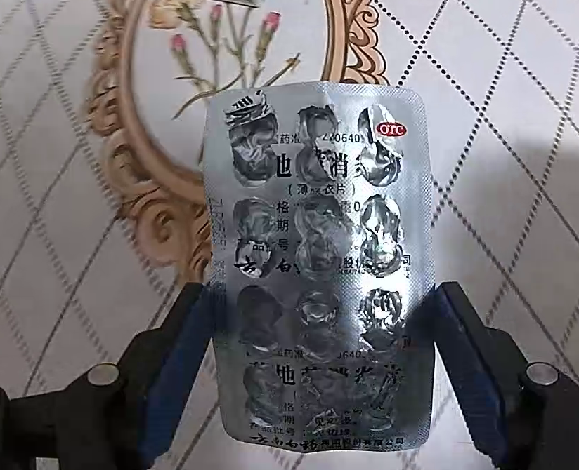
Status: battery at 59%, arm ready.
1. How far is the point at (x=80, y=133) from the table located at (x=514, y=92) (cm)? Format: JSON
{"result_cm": 30.4}
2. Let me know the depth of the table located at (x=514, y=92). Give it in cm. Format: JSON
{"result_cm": 25.4}
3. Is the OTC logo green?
No, it's red.
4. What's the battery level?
59%
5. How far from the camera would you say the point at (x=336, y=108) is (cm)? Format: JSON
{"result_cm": 10.8}
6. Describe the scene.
A silver blister pack with Chinese printing and crumpled foil is held upright between two dark gripper fingers. Behind it is a pale surface with a dotted diamond pattern. An ornate brown frame design with pink flowers is printed at the upper left.
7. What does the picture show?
A gripper's dark fingers are on either side of a silver medicine blister pack, over a patterned pale surface.
